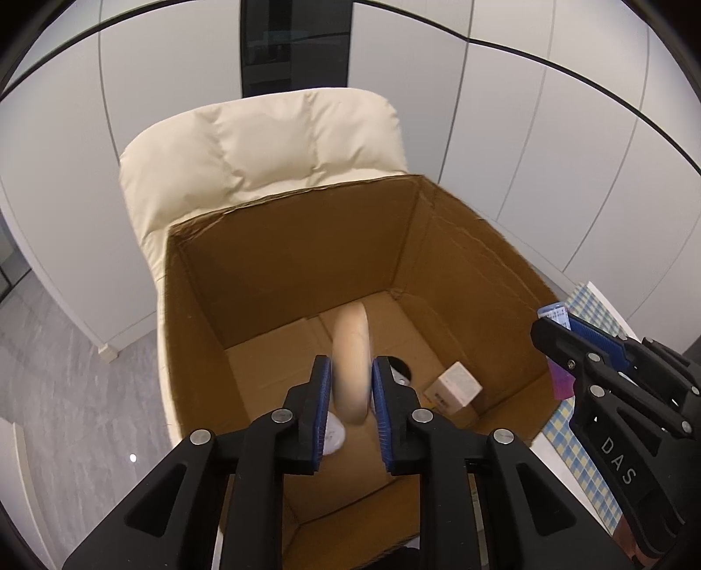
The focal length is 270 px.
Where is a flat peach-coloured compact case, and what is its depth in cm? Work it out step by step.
Pixel: (351, 364)
Edges: (332, 365), (371, 362)
Apparent size = √((371 - 332)² + (365 - 362)²) = 39 px
Physical size ≈ 1.6 cm
Distance = focal length · physical size / apparent size = 270 · 1.6 / 39 = 11.1 cm
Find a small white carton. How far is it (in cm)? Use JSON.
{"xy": [455, 386], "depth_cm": 30.3}
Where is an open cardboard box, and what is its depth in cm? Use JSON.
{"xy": [285, 245], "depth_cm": 28.3}
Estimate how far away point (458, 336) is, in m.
0.34
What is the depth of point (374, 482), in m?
0.26
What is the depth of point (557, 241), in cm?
102.8
